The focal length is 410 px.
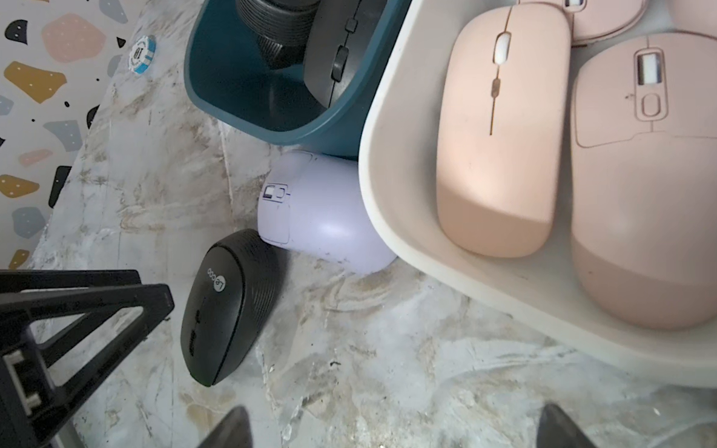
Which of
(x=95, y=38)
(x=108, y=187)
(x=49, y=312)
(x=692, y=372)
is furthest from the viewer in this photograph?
(x=95, y=38)

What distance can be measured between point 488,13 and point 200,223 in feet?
0.865

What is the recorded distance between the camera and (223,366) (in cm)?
26.9

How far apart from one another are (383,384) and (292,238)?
8.8 centimetres

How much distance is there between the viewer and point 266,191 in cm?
26.0

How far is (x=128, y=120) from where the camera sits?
0.457m

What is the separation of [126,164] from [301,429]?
1.060 feet

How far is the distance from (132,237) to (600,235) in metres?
0.390

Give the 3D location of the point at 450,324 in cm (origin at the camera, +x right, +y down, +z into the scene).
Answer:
(4.7, 4.7, 20.6)

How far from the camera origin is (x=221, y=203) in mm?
332

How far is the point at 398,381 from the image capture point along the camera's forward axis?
21.6 centimetres

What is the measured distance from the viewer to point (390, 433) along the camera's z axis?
21.4 cm

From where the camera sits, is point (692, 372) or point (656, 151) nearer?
point (692, 372)

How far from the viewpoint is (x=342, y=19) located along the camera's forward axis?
21.3cm

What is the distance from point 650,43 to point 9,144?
64.8cm

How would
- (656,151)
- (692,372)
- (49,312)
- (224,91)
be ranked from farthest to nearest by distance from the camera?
(224,91) → (49,312) → (656,151) → (692,372)

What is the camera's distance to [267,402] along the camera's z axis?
0.265 m

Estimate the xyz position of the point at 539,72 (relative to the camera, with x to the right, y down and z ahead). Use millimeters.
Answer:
(78, -61, 165)

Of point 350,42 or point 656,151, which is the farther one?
point 350,42

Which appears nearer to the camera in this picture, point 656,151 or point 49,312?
point 656,151

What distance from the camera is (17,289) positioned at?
252 millimetres

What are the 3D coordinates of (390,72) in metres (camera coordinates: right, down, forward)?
(0.014, -0.062, 0.173)

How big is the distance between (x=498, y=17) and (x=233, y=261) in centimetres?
20.2
